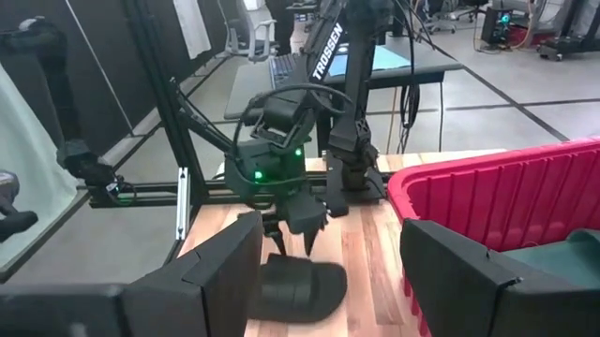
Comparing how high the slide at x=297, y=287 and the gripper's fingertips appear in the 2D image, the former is lower.
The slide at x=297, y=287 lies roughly 39.9 cm from the fingertips.
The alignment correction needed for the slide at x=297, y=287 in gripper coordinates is 1.6 cm to the left and 28.2 cm down.
